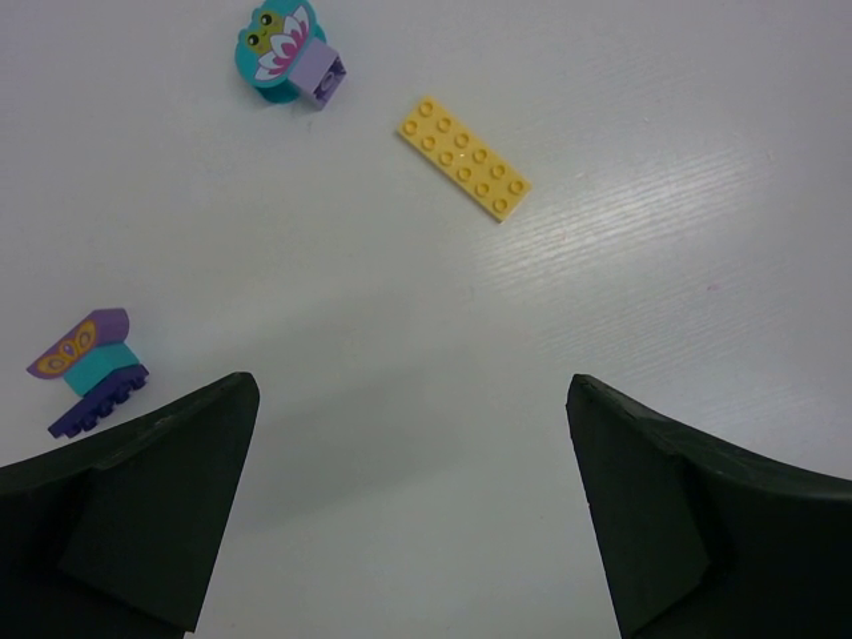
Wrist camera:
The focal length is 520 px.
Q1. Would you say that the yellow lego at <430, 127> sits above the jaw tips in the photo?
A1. Yes

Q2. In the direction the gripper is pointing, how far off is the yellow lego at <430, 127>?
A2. 24.3 cm

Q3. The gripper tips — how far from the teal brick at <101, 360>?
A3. 28.5 cm

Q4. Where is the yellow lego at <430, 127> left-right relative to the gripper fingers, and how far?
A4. Right by 0.7 cm

